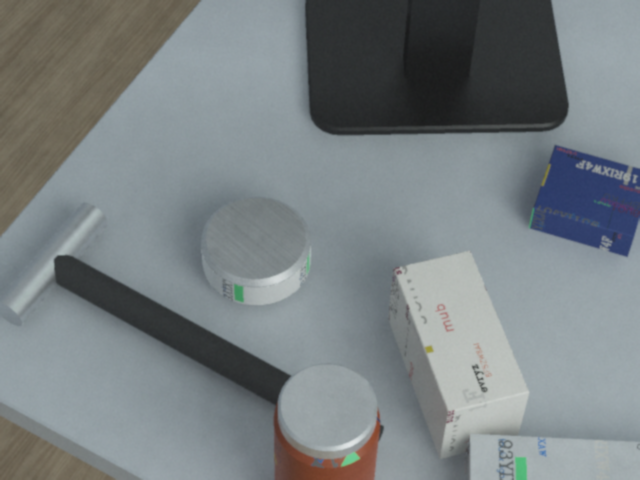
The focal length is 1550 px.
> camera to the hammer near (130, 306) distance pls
116.9 cm
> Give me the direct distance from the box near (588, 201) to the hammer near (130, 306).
37.0 cm
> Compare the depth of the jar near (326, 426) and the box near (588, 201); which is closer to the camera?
The jar
